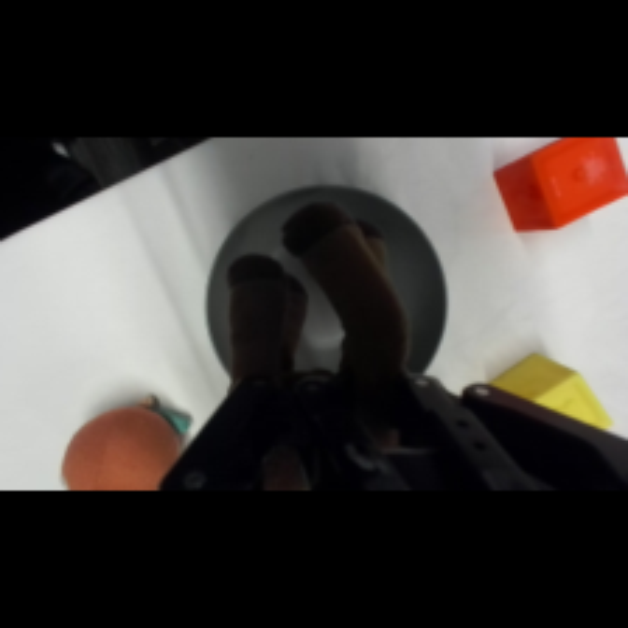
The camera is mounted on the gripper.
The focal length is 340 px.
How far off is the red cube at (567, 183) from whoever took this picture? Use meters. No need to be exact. 0.24
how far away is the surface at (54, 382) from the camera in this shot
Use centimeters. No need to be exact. 32
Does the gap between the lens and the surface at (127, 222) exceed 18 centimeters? Yes
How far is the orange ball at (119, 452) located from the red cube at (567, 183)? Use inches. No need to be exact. 16
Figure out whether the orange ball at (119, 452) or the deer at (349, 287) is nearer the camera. deer
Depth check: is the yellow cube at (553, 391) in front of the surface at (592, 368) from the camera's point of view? Yes
